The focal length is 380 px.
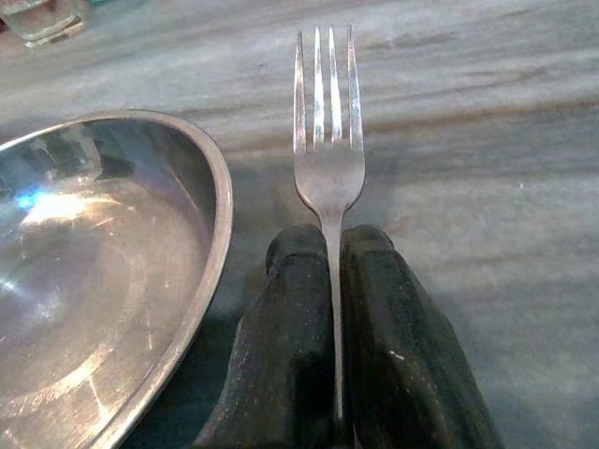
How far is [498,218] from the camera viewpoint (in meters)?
0.111

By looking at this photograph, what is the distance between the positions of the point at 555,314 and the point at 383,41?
159 mm

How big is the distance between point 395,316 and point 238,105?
15.2cm

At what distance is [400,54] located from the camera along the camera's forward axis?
18.4 centimetres

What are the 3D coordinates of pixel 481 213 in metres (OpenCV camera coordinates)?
(0.054, -0.002, 0.113)

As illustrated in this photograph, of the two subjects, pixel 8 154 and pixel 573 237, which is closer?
pixel 573 237

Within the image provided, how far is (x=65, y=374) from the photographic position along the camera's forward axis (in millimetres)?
112

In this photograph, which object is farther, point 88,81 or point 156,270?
point 88,81

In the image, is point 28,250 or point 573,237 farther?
point 28,250

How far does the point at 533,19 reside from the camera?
0.177 m

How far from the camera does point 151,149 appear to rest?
0.142 metres

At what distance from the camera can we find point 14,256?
14.0cm

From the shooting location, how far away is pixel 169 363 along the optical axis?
0.211 feet

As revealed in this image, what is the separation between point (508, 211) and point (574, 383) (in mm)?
49

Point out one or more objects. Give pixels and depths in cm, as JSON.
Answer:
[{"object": "slim silver fork", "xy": [329, 176], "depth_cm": 12.5}]

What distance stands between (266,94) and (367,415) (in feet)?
0.524

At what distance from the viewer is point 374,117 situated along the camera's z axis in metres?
0.150

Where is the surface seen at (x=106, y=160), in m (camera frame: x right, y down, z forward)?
(-0.079, -0.024, 0.154)
